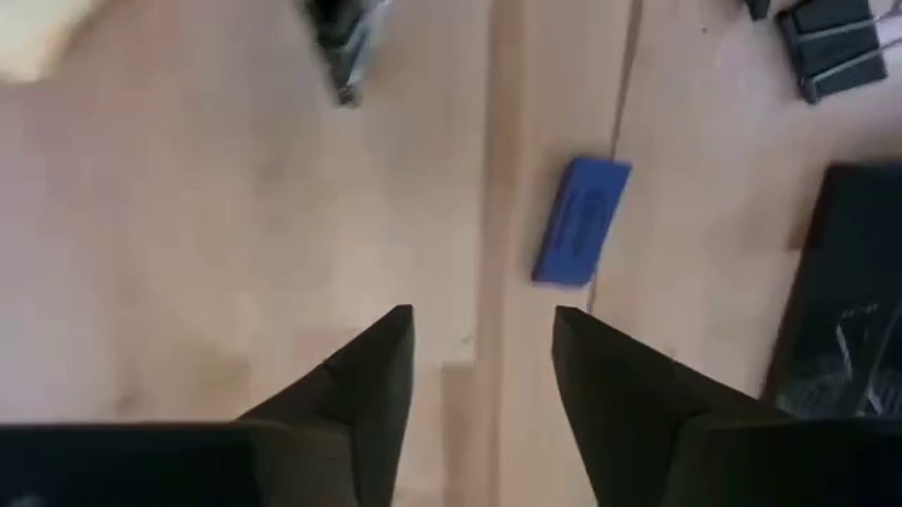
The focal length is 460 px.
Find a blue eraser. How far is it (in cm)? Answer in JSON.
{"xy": [578, 220], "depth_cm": 15.8}
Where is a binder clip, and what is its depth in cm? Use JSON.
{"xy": [338, 45], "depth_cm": 10.4}
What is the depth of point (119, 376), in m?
0.167
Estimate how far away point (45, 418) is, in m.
0.170
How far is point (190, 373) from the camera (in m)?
0.170
